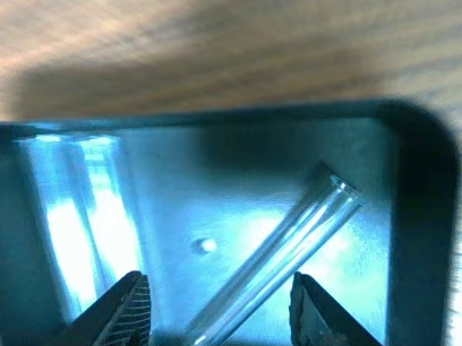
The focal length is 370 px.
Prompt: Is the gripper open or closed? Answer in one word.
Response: Open

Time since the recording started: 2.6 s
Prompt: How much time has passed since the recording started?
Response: 2.6 seconds

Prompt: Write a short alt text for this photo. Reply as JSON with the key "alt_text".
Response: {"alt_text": "A robot gripper above a dark container holding clear, shiny tubes, on a wood-grained surface"}

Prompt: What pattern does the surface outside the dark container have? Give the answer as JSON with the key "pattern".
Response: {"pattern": "wood grain"}

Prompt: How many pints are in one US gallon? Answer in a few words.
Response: Eight pints

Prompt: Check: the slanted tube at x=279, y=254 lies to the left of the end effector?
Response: No.

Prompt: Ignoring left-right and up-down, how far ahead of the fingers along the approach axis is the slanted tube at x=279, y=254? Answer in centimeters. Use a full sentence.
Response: The forward offset of the slanted tube at x=279, y=254 from the gripper's fingertips along the approach axis is 5.9cm.

